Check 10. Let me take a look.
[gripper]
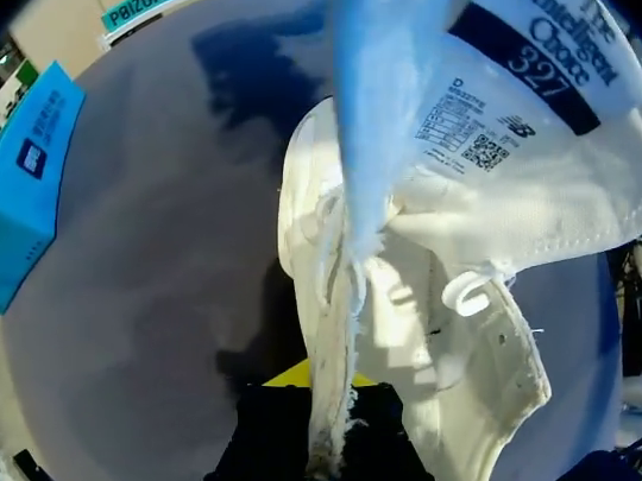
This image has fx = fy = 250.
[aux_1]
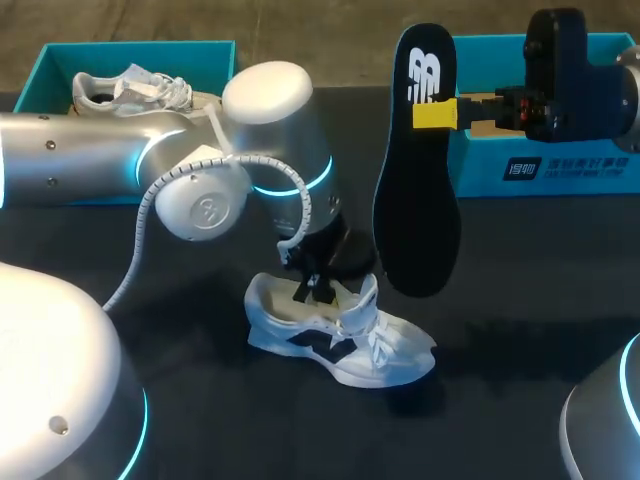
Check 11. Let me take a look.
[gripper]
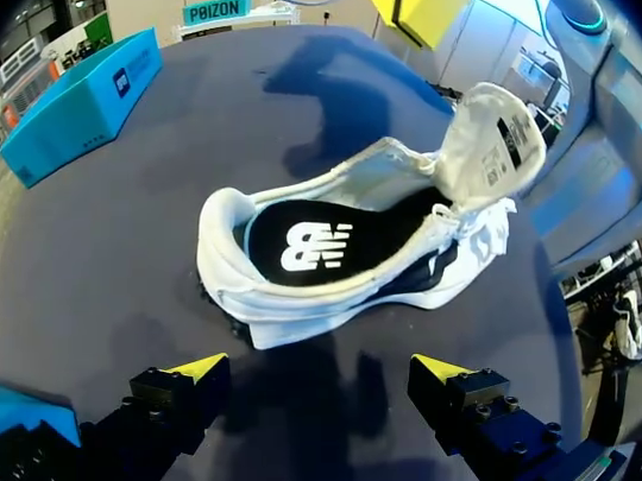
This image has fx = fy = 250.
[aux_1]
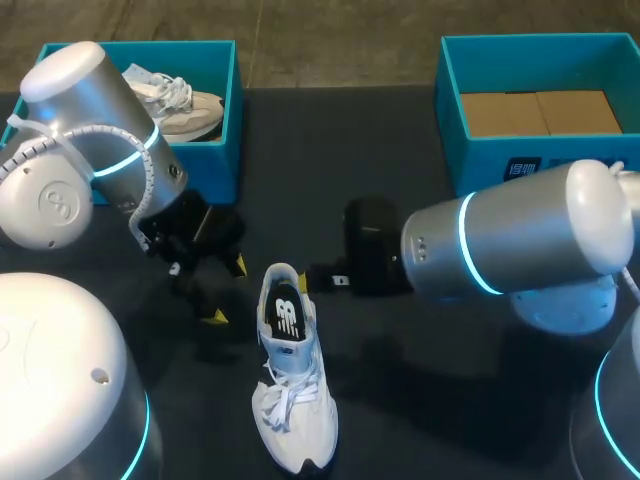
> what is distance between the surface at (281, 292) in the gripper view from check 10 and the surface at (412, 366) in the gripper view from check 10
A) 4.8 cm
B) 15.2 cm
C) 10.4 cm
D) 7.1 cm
C) 10.4 cm
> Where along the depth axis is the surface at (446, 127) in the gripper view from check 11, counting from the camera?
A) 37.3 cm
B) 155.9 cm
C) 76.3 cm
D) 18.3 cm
A) 37.3 cm
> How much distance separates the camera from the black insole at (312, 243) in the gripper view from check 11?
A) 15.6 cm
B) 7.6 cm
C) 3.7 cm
A) 15.6 cm
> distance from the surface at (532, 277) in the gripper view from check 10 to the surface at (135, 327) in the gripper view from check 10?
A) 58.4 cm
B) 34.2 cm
B) 34.2 cm
